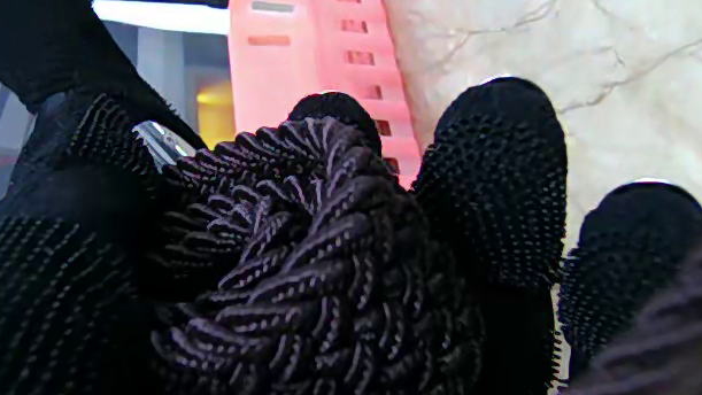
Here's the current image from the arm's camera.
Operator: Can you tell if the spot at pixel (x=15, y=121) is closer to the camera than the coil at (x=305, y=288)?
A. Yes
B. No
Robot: B. No
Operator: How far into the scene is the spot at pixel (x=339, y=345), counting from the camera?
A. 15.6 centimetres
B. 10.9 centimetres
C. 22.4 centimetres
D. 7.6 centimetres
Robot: D. 7.6 centimetres
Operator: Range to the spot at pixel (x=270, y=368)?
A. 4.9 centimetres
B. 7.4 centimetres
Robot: B. 7.4 centimetres
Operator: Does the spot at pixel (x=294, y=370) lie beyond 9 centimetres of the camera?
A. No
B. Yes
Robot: A. No
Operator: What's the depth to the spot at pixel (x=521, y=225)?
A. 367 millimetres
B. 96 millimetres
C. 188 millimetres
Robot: B. 96 millimetres
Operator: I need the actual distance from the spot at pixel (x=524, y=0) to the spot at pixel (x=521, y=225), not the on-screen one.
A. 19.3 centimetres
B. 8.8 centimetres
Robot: A. 19.3 centimetres
